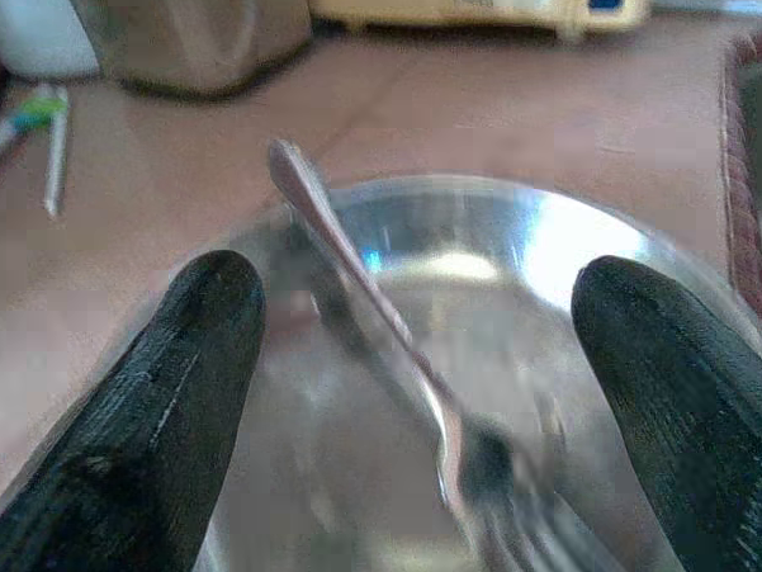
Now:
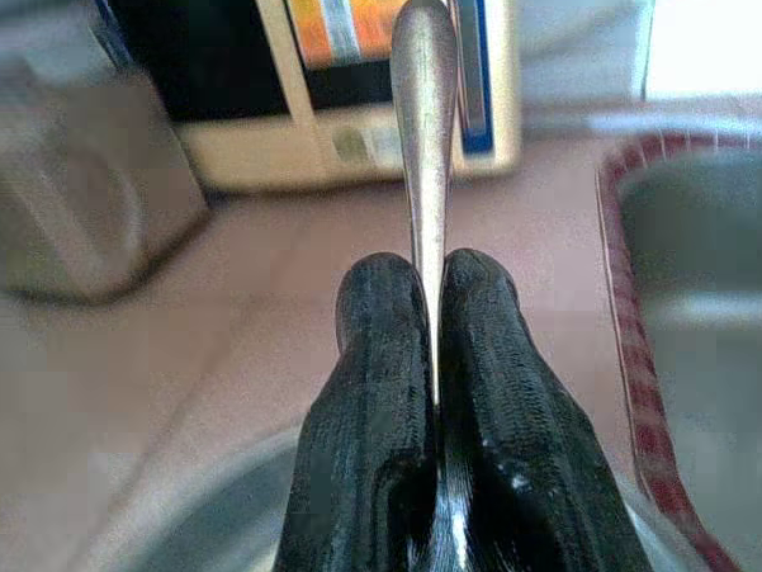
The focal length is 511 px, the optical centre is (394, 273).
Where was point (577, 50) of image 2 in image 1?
out of view
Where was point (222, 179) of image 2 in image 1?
[332, 6]
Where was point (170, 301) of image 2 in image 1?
[274, 106]
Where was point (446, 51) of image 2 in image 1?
out of view
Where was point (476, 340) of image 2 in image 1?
on the gripper
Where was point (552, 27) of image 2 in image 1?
out of view
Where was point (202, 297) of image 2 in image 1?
[305, 106]
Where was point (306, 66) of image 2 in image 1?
out of view
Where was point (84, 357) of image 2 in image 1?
[193, 139]
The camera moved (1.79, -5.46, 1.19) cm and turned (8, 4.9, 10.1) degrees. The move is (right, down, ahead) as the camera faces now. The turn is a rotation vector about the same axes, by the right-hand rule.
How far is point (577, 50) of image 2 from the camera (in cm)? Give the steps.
Same point in image 1: out of view, so can't triangulate
Depth ≈ 39.9 cm
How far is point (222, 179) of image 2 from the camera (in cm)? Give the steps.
Same point in image 1: (332, 6)
Lens distortion: small
With the camera's turn undone = (332, 6) rotated by (-8, -4.9, -10.1) degrees = (254, 105)
Disparity in y = 105 - 179 = -74 px
Pixels from centre = 105 - 273 = -168 px
Depth = (focal length · move down - pixels from centre · move ahead) / disparity = (511 · (-5.46) - (-168) · 1.19) / (-74) = (-2790.06 - (-199.92)) / (-74) = -2590.14 / (-74) = 35.0 cm
